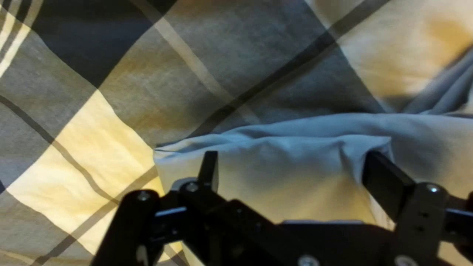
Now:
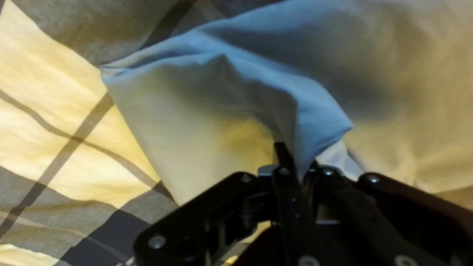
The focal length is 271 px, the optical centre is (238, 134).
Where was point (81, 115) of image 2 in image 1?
[125, 182]
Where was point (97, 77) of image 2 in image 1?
[149, 155]
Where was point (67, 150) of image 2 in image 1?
[104, 209]
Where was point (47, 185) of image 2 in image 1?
[77, 239]
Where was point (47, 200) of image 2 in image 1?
[73, 253]
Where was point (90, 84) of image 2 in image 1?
[141, 158]
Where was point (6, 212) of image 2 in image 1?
[32, 260]
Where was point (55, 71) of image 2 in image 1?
[116, 145]
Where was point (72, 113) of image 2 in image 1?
[119, 180]
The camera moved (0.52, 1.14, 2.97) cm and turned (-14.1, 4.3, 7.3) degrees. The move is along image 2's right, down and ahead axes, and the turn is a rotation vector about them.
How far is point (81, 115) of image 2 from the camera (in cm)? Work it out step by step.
Match in image 1: (125, 182)
Lens distortion: small
Without the rotation = (125, 182) rotated by (14.1, -4.3, -7.3) degrees = (106, 131)
Disparity in x = 106 - 81 = 25 px
Pixels from centre = 106 - 238 = -132 px
Depth = (focal length * move right - pixels from centre * move ahead) / disparity = (271 * 0.52 - (-132) * 2.97) / 25 = (140.92 - (-392.04)) / 25 = 532.96 / 25 = 21.3 cm
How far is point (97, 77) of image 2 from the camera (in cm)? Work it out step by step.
Match in image 1: (149, 155)
Lens distortion: small
Without the rotation = (149, 155) rotated by (14.1, -4.3, -7.3) degrees = (124, 101)
Disparity in x = 124 - 97 = 27 px
Pixels from centre = 124 - 238 = -114 px
Depth = (focal length * move right - pixels from centre * move ahead) / disparity = (271 * 0.52 - (-114) * 2.97) / 27 = (140.92 - (-338.58)) / 27 = 479.5 / 27 = 17.8 cm
